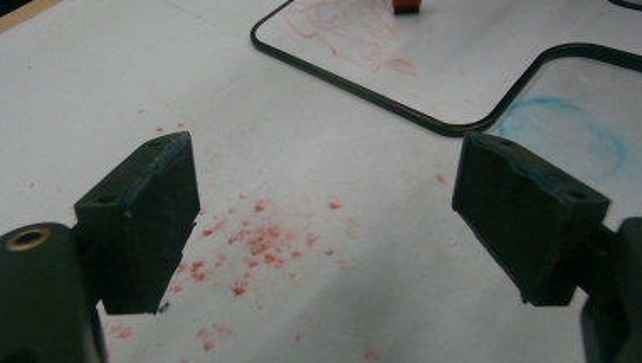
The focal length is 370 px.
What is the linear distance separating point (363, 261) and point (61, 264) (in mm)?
99

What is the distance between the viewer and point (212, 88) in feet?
0.694

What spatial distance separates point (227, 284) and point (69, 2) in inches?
12.82

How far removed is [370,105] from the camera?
18.4 cm

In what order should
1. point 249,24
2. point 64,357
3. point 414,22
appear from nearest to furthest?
point 64,357, point 414,22, point 249,24

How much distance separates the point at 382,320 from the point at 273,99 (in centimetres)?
12.6

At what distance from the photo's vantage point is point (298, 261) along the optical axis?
14.2 centimetres

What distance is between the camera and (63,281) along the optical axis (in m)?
0.059

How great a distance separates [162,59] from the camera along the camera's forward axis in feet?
0.781

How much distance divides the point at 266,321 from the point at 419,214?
0.233 feet

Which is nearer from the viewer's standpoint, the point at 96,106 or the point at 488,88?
the point at 488,88

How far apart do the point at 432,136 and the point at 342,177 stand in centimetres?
4.6

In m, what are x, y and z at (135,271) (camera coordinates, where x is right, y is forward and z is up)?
(-0.038, 0.073, -0.018)

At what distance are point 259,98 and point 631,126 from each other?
0.170m

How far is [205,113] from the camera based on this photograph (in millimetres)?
199

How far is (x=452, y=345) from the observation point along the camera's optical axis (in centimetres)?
11.8

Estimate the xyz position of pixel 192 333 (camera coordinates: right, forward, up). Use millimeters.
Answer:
(-47, 131, -55)

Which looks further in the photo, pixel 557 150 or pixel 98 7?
pixel 98 7

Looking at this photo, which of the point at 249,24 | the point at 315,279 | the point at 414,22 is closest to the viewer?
the point at 315,279

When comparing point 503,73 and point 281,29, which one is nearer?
point 503,73

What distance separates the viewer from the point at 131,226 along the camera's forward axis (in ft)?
0.233

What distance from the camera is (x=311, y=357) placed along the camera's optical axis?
0.121 meters

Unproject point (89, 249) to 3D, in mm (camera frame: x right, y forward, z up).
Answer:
(-47, 72, -14)
